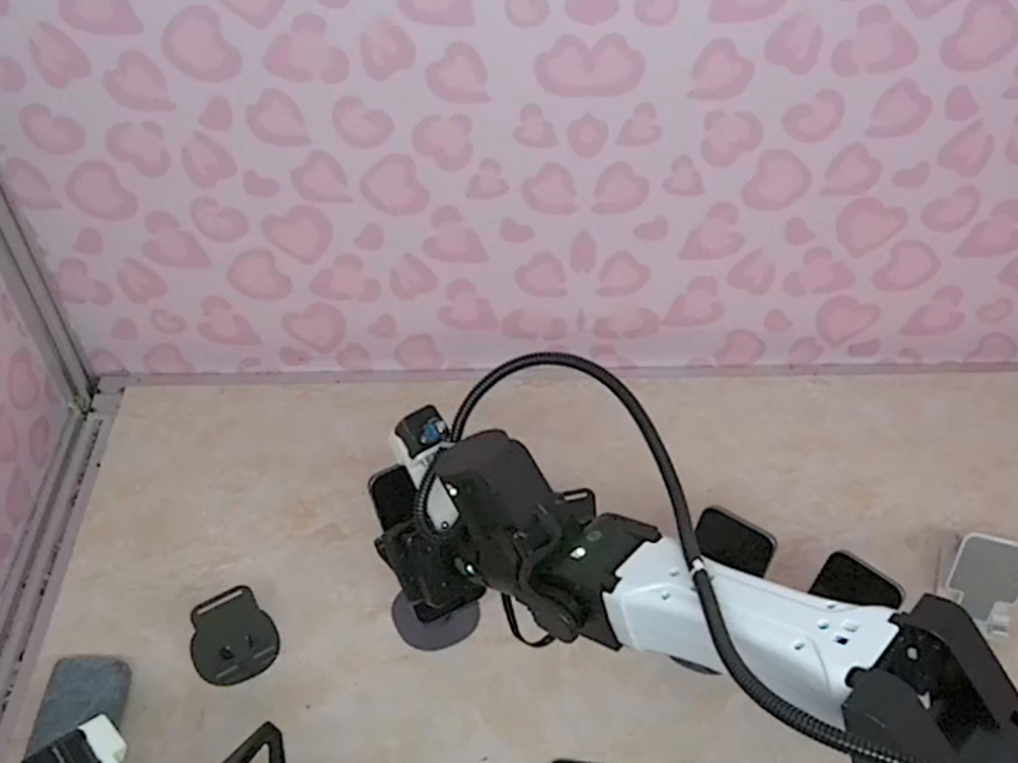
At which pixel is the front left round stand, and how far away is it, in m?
(231, 642), 0.961 m
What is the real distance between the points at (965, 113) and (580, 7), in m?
0.391
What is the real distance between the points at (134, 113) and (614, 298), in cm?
52.2
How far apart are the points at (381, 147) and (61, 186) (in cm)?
32.7
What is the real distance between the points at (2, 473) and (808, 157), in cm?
89.6
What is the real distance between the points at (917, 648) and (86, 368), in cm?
100.1
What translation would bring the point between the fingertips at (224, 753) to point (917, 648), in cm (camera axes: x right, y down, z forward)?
42.6, -9.6, -13.5
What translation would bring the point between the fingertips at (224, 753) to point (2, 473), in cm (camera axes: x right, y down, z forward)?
-34.6, -19.1, 38.6
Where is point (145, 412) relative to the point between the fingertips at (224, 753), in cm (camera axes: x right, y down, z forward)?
-22.7, -25.9, 47.4
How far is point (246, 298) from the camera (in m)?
1.171
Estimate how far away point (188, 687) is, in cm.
98.0
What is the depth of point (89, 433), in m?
1.203
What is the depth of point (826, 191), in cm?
108.5
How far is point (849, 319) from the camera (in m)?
1.207
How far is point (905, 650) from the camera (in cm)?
57.5
